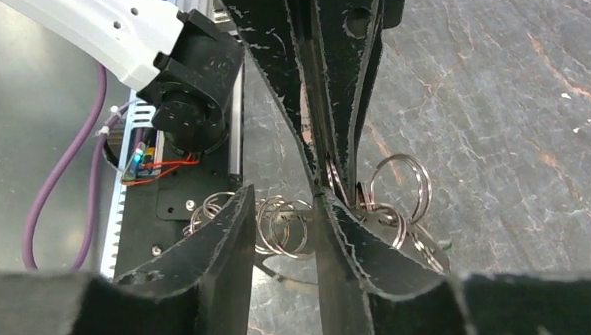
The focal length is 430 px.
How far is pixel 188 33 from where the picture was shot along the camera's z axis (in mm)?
346

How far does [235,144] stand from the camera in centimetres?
46.4

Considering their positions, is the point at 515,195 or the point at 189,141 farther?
the point at 515,195

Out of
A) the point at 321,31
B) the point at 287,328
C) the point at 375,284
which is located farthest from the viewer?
the point at 287,328

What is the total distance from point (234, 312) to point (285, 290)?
12.61 inches

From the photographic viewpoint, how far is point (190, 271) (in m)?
0.08

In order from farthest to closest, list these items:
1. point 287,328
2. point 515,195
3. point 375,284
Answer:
point 515,195 → point 287,328 → point 375,284

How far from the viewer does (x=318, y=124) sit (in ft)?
0.47

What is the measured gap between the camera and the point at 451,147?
475 mm

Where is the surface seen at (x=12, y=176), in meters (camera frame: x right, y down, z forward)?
(-0.294, 0.009, 0.443)

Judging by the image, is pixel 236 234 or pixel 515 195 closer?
pixel 236 234

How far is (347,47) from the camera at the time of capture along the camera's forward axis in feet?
0.41

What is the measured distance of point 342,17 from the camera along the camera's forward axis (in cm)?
11.8

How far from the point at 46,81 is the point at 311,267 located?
1.223ft

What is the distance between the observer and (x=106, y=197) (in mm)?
435

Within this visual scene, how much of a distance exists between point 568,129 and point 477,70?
120 mm

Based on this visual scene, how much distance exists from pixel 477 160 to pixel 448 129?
4.6cm

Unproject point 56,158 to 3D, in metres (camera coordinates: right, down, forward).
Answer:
(-0.254, -0.010, 0.453)

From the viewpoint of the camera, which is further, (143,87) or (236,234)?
(143,87)

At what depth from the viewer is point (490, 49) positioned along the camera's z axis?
0.54m

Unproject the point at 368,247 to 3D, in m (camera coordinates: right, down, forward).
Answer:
(0.015, 0.017, 0.093)

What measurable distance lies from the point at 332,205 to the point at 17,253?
0.40m

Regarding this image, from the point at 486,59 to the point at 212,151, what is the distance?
35.2cm
